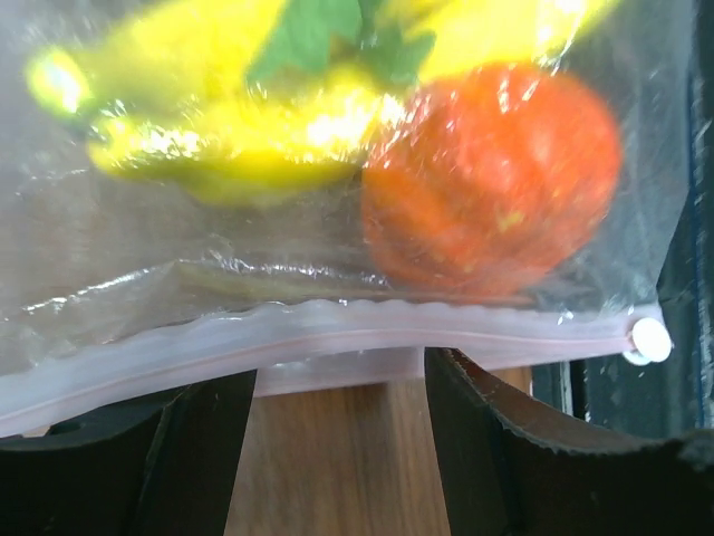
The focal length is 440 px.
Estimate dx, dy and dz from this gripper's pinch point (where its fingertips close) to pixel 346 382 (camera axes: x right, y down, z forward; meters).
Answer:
(0.001, 0.020, 0.026)

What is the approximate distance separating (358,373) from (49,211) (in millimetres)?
124

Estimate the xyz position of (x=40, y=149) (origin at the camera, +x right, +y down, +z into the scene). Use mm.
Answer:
(-107, -40, 142)

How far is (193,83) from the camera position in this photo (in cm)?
13.1

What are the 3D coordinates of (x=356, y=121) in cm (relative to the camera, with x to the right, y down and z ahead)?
(-0.2, -4.8, 13.8)

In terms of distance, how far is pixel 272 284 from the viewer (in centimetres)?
15.5

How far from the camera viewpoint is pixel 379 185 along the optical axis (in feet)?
0.478

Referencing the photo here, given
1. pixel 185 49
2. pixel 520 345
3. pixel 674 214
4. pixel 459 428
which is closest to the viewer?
pixel 459 428

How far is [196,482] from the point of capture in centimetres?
9.4

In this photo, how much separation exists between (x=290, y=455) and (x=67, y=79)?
153 millimetres

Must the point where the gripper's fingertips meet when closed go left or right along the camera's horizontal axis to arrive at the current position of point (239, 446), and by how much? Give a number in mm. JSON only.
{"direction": "left", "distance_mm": 28}

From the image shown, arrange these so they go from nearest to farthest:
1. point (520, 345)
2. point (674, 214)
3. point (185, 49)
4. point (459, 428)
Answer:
1. point (459, 428)
2. point (185, 49)
3. point (520, 345)
4. point (674, 214)

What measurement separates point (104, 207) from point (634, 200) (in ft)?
0.700

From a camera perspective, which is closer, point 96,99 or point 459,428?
point 459,428

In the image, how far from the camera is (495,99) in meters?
0.139

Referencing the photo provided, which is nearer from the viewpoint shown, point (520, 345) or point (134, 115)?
point (134, 115)

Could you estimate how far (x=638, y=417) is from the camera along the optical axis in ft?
0.669

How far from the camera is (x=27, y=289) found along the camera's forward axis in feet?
0.480

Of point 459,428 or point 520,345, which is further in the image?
point 520,345

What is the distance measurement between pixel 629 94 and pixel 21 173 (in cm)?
23.6

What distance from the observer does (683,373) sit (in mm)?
205

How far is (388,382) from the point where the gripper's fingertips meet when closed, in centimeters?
4.3

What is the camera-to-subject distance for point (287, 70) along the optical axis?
0.131m

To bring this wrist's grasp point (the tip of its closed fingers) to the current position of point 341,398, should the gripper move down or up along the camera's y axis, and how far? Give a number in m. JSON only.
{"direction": "down", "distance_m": 0.027}

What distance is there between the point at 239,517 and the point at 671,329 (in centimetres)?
20.9

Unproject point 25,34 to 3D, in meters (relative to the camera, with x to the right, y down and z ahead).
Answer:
(-0.106, -0.074, 0.134)

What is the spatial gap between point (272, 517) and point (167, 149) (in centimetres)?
14.6
